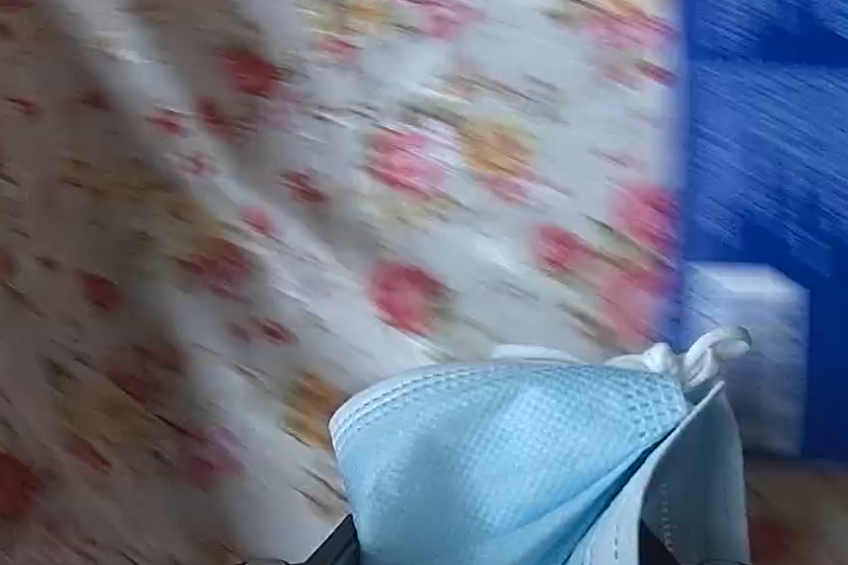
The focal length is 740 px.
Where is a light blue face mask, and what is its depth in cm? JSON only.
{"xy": [500, 485], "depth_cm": 11.4}
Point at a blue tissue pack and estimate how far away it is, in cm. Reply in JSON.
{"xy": [845, 209], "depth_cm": 15.1}
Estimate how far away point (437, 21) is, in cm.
24.8
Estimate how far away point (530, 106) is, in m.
0.23
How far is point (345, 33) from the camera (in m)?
0.26
